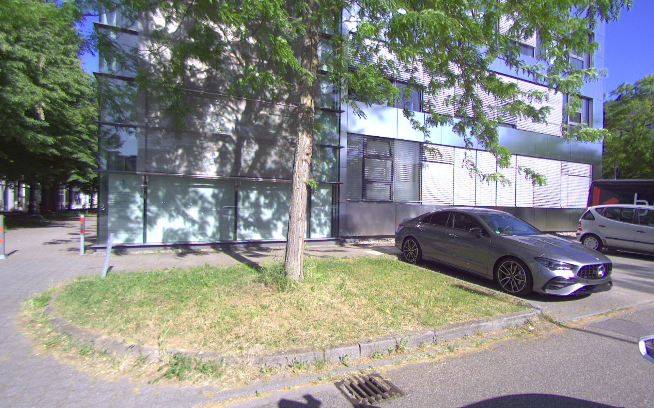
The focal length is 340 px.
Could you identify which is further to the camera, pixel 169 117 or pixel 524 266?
pixel 169 117

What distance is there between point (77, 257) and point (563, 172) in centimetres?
1998

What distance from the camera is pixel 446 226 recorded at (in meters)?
7.31

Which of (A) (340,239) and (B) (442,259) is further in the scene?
(A) (340,239)

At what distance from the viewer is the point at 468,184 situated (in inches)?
542

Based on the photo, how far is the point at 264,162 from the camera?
367 inches

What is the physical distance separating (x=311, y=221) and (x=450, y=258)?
4506mm

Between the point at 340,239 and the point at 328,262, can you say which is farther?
the point at 340,239

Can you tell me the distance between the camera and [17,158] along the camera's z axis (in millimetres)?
18203

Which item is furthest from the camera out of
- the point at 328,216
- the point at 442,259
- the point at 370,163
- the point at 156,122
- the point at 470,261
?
the point at 370,163

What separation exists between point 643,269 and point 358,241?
7177 mm

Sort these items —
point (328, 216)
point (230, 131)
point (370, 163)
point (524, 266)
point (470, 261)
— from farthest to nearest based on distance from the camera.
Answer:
point (370, 163)
point (328, 216)
point (230, 131)
point (470, 261)
point (524, 266)

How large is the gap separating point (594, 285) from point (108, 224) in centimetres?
994

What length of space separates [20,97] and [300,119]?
33.3 feet

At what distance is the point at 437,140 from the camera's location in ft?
42.9

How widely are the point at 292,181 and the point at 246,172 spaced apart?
428cm

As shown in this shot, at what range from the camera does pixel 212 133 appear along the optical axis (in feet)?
28.5

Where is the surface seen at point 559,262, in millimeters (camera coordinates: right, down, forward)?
(3741, 877, 5457)

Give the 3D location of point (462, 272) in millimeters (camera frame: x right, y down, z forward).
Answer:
(2858, 1364, 7221)

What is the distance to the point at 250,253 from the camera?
319 inches

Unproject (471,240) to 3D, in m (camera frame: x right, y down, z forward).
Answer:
(2.81, 0.65, 6.65)

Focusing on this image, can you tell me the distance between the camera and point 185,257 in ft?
24.2

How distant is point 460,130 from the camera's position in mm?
8035
